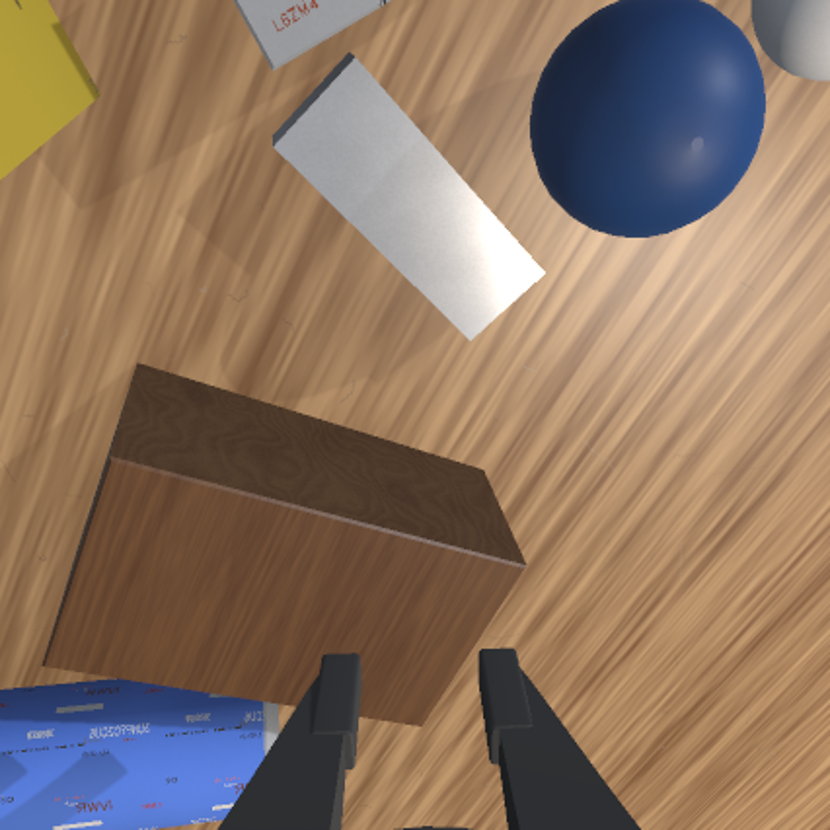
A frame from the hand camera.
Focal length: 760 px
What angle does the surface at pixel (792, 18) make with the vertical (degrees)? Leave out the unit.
24
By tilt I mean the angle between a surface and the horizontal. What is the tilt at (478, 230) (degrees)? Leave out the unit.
0
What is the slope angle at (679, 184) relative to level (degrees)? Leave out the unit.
21
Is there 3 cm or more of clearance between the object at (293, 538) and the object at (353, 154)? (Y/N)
Y
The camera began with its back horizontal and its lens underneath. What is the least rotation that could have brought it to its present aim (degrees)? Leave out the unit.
32
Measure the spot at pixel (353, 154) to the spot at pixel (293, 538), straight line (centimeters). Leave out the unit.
10
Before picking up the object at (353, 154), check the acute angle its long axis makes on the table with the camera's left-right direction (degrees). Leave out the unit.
47
